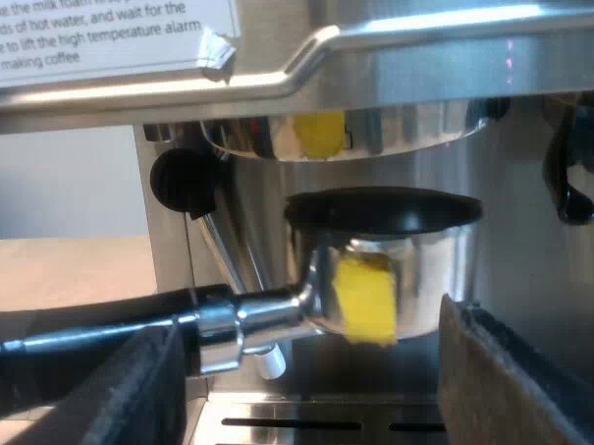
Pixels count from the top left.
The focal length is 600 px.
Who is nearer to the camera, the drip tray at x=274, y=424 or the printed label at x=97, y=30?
The printed label.
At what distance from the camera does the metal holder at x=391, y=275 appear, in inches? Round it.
7 inches.
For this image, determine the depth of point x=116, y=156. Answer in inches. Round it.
33 inches.
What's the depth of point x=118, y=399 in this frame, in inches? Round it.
3 inches.
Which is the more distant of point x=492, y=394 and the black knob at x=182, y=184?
The black knob at x=182, y=184.
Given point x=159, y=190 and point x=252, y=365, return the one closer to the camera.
Point x=159, y=190.
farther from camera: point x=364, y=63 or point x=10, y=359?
Point x=10, y=359.
